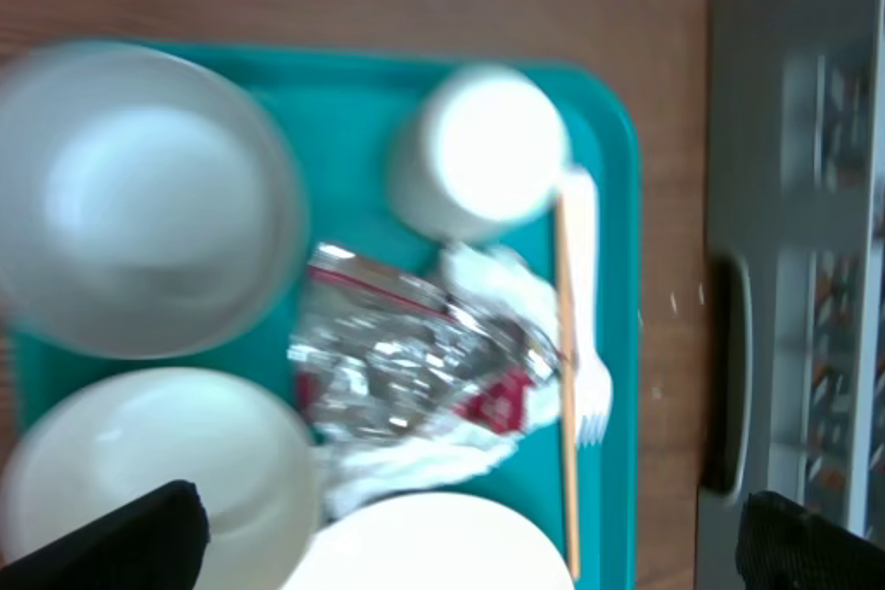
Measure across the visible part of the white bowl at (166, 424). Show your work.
Real span ≈ 12.0 cm
Opposite edges: (26, 434), (311, 534)
Apparent span = √((311 - 26)² + (534 - 434)²) = 302 px
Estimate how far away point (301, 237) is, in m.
0.279
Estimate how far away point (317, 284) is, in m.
0.262
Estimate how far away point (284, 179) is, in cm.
25.5
